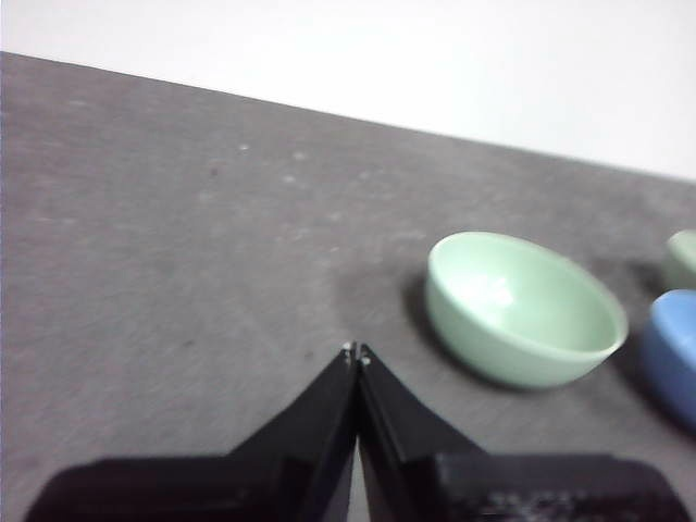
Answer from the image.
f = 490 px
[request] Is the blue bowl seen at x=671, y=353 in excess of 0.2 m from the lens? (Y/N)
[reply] Y.
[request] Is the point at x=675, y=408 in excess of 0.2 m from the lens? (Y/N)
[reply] Y.
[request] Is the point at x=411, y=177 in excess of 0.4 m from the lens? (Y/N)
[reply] Y.
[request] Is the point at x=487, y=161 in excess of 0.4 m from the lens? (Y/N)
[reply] Y.
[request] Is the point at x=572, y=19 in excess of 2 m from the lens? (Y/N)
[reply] N.
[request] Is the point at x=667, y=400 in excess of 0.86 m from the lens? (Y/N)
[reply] N.
